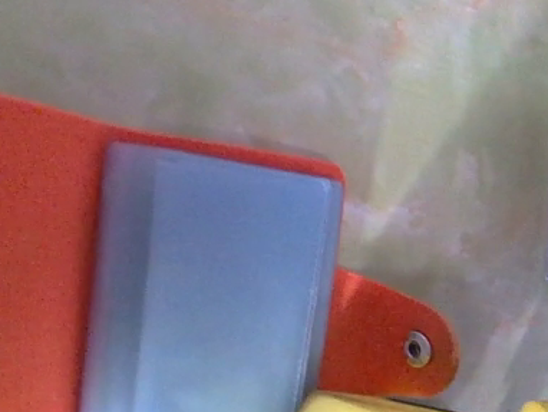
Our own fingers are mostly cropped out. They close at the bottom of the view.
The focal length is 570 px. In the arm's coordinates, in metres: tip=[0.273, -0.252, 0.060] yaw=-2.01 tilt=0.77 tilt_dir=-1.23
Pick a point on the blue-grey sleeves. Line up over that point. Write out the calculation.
Blue-grey sleeves: at (198, 333)
Spot straight below the gripper: (163, 361)
Offset right in the picture ≈ 0.008 m
Offset up in the picture ≈ 0.005 m
Picture right, in the arm's axes = (cos(yaw), sin(yaw)) = (cos(-2.01), sin(-2.01)) = (-0.425, -0.905)
Picture up, in the arm's axes = (-sin(yaw), cos(yaw)) = (0.905, -0.425)
Move = offset right · picture right + offset up · picture up = 0.008 · (-0.425, -0.905) + 0.005 · (0.905, -0.425) = (0.001, -0.009) m
Target = tip + move = (0.273, -0.252) + (0.001, -0.009) = (0.274, -0.261) m
Distance to move = √(0.001² + (-0.009)²) = 0.009 m
Already lined up (within 0.02 m)? 0.009 < 0.02, so yes
